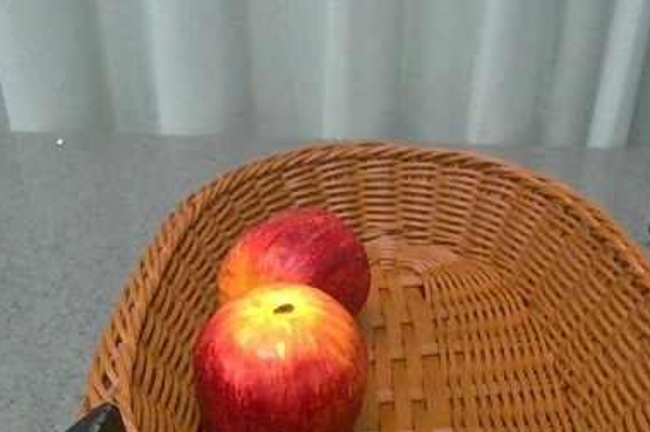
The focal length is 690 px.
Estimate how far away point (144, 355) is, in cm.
26.2
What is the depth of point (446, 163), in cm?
43.0
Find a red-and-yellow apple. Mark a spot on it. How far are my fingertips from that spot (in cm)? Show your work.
Where the fingertips would meet: pixel (399, 414), depth ≈ 10.2 cm
Red-and-yellow apple: pixel (280, 354), depth ≈ 23.9 cm
Ahead = object depth - fingertip depth = 23.9 - 10.2 = 13.7 cm
Right of the fingertips ≈ -2.9 cm
Down from the fingertips ≈ 0.8 cm
Distance = √(ahead² + right² + down²) = √(13.7² + (-2.9)² + 0.8²) = 14.0 cm
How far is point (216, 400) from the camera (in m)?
0.245
